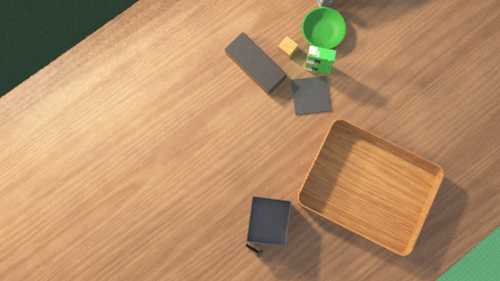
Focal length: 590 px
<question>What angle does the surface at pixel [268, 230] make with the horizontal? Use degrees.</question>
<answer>0</answer>
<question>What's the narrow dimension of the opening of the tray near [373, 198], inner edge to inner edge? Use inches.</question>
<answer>7</answer>
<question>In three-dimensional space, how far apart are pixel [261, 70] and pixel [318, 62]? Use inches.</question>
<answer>5</answer>
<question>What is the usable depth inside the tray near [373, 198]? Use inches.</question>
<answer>2</answer>
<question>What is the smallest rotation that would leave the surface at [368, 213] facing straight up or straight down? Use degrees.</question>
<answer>0</answer>
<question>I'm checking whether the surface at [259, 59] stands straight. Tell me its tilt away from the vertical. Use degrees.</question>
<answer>90</answer>
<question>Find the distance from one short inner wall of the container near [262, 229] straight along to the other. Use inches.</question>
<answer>3</answer>
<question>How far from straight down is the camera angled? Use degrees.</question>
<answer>8</answer>
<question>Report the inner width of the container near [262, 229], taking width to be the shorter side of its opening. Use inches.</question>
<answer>3</answer>
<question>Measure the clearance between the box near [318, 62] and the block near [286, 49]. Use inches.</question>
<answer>1</answer>
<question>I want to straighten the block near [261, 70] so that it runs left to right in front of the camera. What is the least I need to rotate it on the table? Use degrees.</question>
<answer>45</answer>
